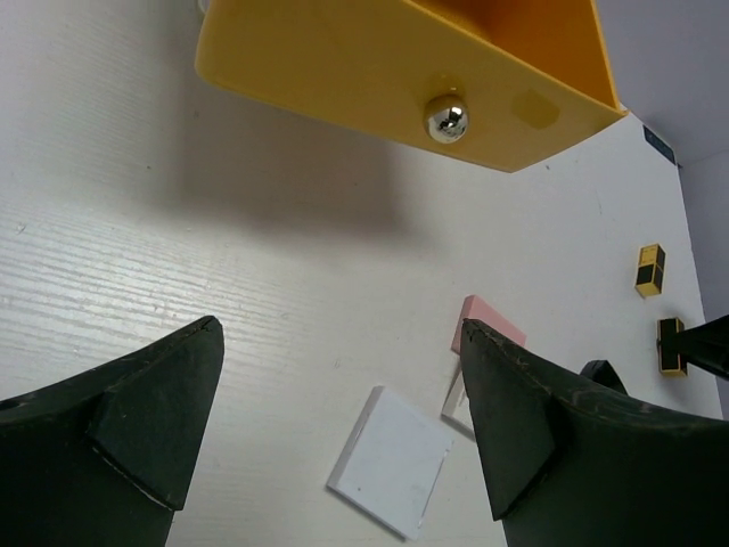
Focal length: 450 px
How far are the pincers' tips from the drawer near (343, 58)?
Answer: 11.4 cm
